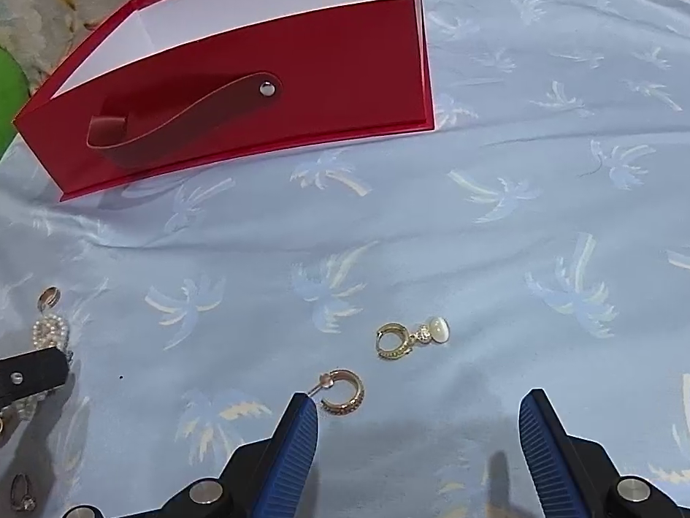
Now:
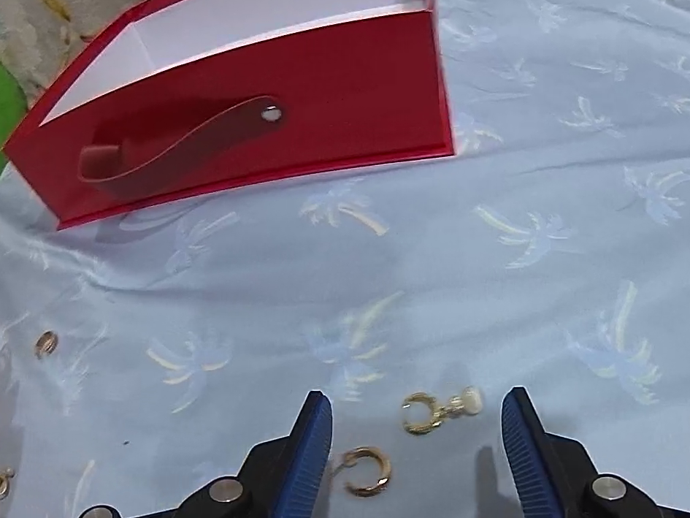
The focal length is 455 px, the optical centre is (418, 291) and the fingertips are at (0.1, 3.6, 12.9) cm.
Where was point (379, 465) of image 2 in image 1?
[353, 387]
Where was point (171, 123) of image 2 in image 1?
[174, 97]
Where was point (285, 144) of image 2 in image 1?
[278, 118]
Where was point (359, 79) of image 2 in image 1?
[347, 58]
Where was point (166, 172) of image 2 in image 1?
[168, 143]
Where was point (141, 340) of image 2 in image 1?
[139, 289]
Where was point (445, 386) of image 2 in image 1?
[415, 318]
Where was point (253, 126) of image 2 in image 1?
[250, 100]
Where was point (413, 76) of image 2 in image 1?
[396, 56]
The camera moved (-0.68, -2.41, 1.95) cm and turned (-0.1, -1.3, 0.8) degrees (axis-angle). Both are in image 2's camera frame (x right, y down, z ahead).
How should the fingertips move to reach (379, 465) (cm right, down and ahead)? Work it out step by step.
Match in image 1: (353, 387)
Lens distortion: too large to triangulate
Depth ≈ 14.8 cm
Right of the camera ≈ -1.3 cm
Down from the camera ≈ 6.0 cm
From the fingertips = (right, down, depth) − fingertips = (-1.3, 6.0, 14.8) − (0.1, 3.6, 12.9) = (-1.4, 2.4, 1.9) cm
Is that point where the fingertips would close? no
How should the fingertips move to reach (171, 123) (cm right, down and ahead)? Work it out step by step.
Match in image 1: (174, 97)
Lens distortion: too large to triangulate
Depth ≈ 22.6 cm
Right of the camera ≈ -14.6 cm
Down from the camera ≈ -9.9 cm
From the fingertips = (right, down, depth) − fingertips = (-14.6, -9.9, 22.6) − (0.1, 3.6, 12.9) = (-14.7, -13.5, 9.7) cm
Is that point where the fingertips would close? no
